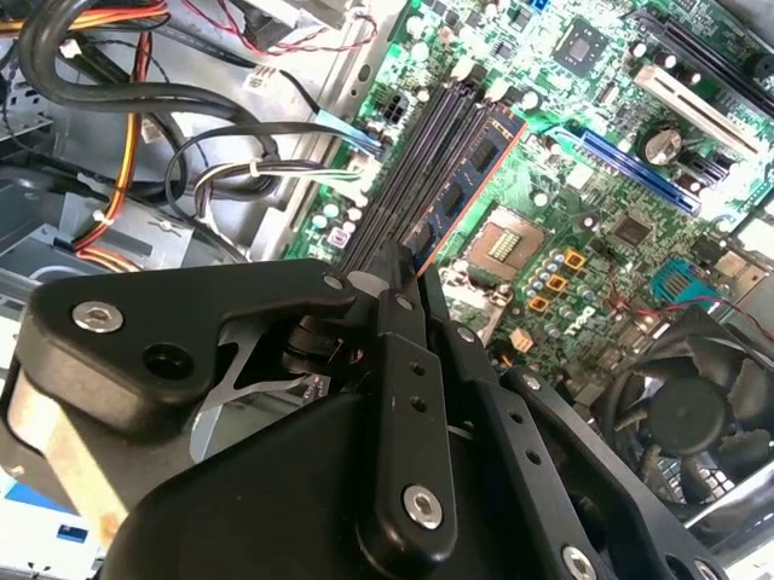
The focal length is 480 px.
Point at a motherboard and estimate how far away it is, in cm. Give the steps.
Position in the image: (573, 162)
Edges: (376, 76), (766, 262)
Size in pixels = √((766 − 376)² + (262 − 76)²) = 432 px
True size ≈ 25.3 cm
Distance = focal length × true size ÷ size in pixels = 480 × 25.3 ÷ 432 = 28.1 cm
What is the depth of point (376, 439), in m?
0.07
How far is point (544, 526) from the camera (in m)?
0.07
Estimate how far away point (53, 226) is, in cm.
24.9
